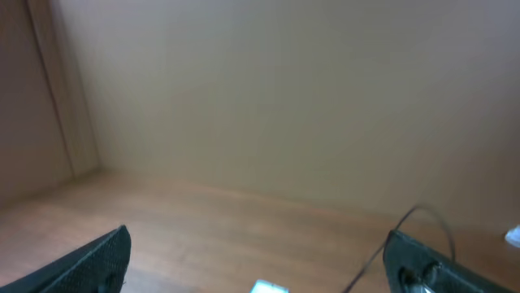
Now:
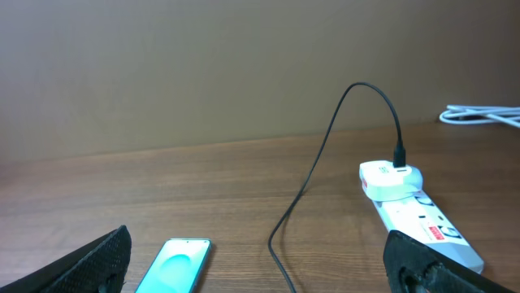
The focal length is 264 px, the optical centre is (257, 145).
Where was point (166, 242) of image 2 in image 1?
[256, 283]
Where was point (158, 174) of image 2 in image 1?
[247, 219]
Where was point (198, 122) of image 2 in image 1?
[283, 182]
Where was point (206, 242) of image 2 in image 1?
[286, 291]
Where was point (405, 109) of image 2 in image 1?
[469, 219]
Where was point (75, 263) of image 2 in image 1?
on the gripper
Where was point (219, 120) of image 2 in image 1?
[300, 185]
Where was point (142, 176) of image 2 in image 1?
[235, 217]
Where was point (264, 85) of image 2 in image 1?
[344, 169]
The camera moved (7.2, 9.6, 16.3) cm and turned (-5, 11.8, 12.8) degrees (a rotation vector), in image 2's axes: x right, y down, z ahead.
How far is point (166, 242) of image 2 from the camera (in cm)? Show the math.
Same point in image 1: (256, 283)
Lens distortion: small
With the camera's turn undone = (256, 283) rotated by (5, -11.8, -12.8) degrees = (230, 259)
Shift in x = 230 - 166 = 64 px
Pixels from centre = 230 - 257 = -27 px
Depth = (focal length * move right - pixels from centre * move ahead) / shift = (264 * 7.2 - (-27) * 16.3) / 64 = (1900.8 - (-440.1)) / 64 = 2340.9 / 64 = 36.6 cm
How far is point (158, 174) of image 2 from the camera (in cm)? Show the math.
Same point in image 1: (247, 219)
Lens distortion: small
With the camera's turn undone = (247, 219) rotated by (5, -11.8, -12.8) degrees = (207, 203)
Shift in x = 207 - 158 = 49 px
Pixels from centre = 207 - 257 = -50 px
Depth = (focal length * move right - pixels from centre * move ahead) / shift = (264 * 7.2 - (-50) * 16.3) / 49 = (1900.8 - (-815)) / 49 = 2715.8 / 49 = 55.4 cm
